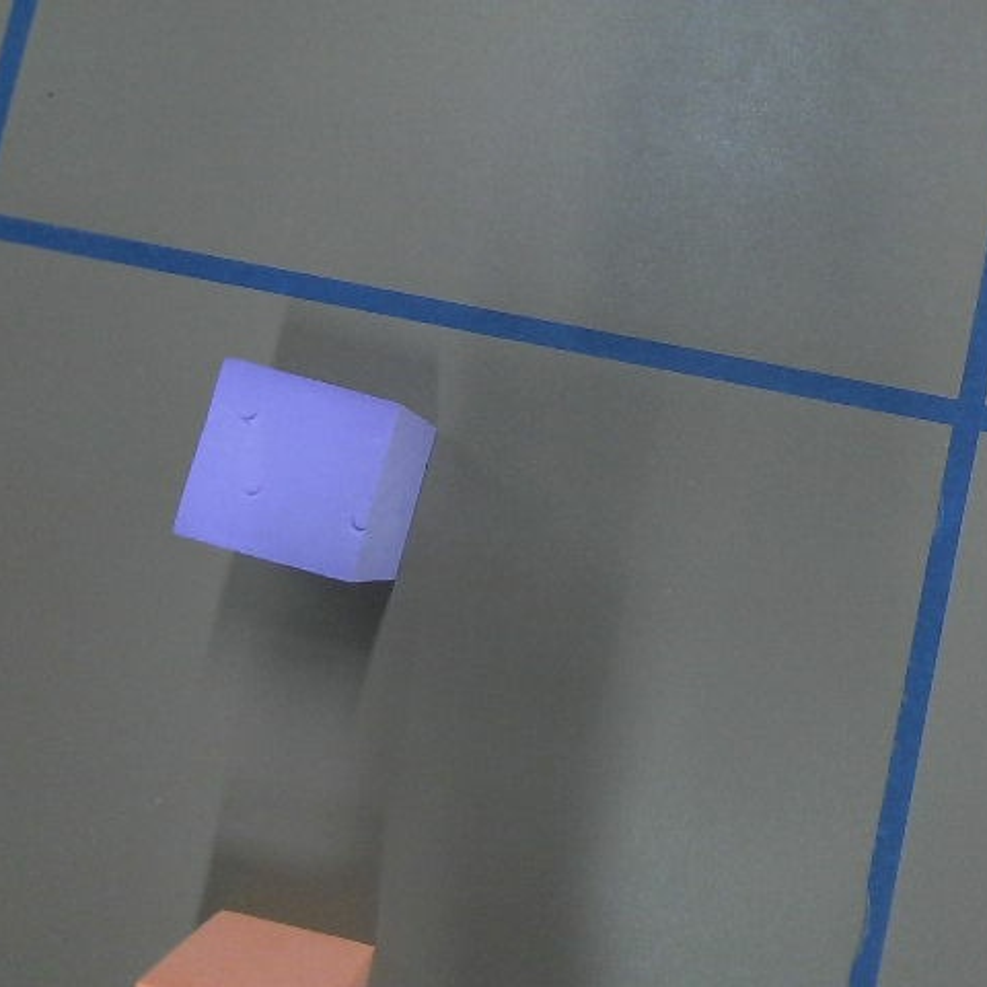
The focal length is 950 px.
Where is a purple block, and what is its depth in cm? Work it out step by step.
Position in the image: (305, 478)
Endpoints: (198, 444), (414, 504)
Apparent span = √((414 - 198)² + (504 - 444)²) = 224 px
Physical span ≈ 7.8 cm
Distance = focal length × physical span / apparent span = 950 × 7.8 / 224 = 33.1 cm
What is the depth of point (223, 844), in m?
0.36
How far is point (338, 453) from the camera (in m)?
0.31
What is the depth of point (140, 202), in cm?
38.1
